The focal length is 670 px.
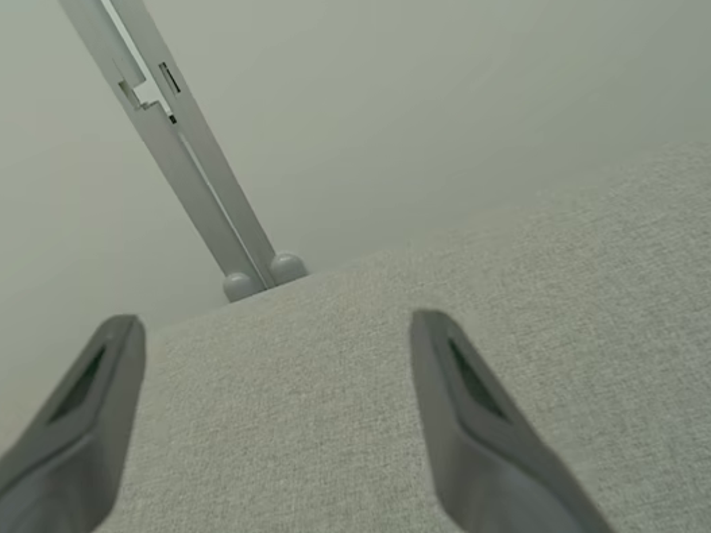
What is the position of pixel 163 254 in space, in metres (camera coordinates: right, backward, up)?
(-0.239, -0.812, 0.015)

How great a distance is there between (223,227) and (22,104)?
0.271 meters

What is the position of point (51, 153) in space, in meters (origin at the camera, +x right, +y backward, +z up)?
(-0.354, -0.740, 0.133)

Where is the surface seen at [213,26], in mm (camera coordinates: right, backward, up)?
(-147, -685, 251)

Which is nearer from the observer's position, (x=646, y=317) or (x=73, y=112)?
(x=646, y=317)

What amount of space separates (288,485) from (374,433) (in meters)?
0.045

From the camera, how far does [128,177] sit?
0.761 metres

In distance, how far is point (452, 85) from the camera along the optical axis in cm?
73.0

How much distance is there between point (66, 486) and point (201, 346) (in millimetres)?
370

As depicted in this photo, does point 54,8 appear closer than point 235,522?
No

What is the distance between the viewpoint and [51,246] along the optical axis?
797mm

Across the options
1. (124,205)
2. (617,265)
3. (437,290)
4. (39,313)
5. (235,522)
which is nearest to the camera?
(235,522)

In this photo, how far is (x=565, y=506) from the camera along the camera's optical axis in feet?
0.252

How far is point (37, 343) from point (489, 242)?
0.697 meters

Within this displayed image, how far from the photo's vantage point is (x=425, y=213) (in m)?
0.800

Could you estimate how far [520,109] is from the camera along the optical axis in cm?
74.6

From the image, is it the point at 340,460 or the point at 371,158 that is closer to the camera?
the point at 340,460

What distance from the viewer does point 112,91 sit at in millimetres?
713

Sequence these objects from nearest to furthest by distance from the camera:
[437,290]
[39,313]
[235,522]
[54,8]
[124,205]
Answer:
[235,522]
[437,290]
[54,8]
[124,205]
[39,313]

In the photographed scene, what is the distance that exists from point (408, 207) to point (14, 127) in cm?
46.8

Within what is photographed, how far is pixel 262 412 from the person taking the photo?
345mm

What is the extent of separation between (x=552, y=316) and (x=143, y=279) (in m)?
0.616

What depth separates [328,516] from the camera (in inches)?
10.72
